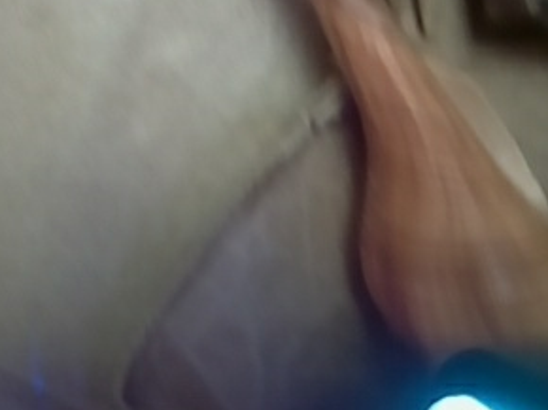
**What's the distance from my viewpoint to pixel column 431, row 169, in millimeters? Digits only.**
82

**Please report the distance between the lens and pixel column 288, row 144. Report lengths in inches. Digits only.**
3.8

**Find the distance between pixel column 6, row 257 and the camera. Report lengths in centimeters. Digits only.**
9.4

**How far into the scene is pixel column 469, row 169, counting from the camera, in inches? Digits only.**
3.2

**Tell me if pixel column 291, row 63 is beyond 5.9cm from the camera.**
Yes.

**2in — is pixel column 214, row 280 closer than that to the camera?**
No.

